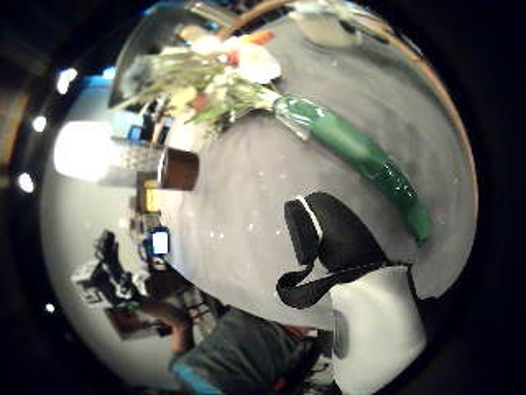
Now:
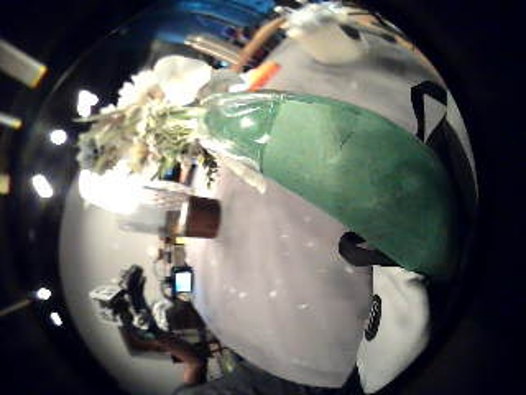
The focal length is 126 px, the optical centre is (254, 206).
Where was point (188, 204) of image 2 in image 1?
[166, 156]
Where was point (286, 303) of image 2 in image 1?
[262, 232]
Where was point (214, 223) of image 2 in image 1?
[192, 172]
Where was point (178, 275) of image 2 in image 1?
[155, 236]
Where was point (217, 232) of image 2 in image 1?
[195, 183]
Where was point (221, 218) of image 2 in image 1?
[199, 168]
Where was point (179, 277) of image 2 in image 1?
[156, 238]
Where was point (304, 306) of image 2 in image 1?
[279, 232]
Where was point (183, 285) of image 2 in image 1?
[160, 246]
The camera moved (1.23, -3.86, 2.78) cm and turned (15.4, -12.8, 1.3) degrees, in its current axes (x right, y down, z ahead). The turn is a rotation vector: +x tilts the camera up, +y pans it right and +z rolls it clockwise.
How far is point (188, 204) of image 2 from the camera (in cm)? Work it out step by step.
Match in image 1: (166, 156)
Lens distortion: too large to triangulate
Depth: about 28.4 cm
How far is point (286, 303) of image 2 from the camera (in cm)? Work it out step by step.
Match in image 1: (262, 232)
Lens distortion: too large to triangulate
Depth: about 13.4 cm
